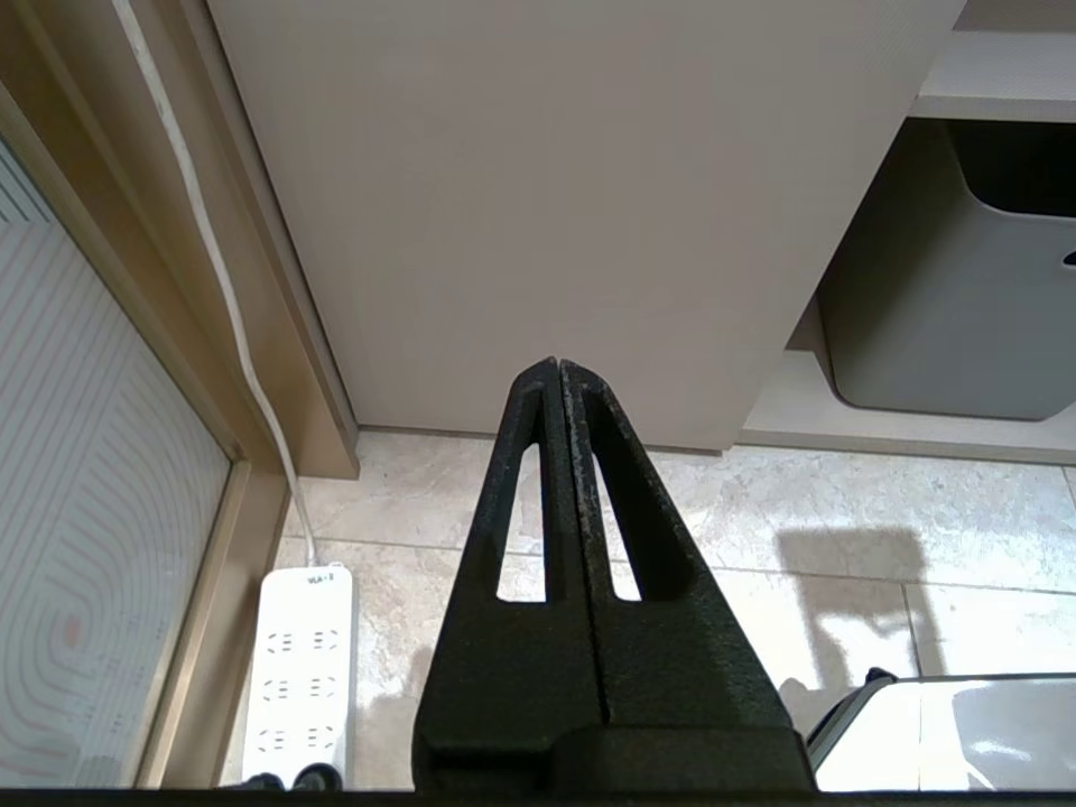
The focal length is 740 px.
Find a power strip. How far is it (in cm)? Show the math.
Location: (299, 671)
Edge pixels: (250, 674), (354, 679)
Span in pixels = √((354 - 250)² + (679 - 674)²) = 104 px
True span ≈ 9.7 cm
Distance from the camera = focal length · true span / span in pixels = 740 · 9.7 / 104 = 69.0 cm
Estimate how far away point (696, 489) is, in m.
0.792
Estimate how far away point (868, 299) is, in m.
0.714
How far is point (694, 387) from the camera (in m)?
0.696
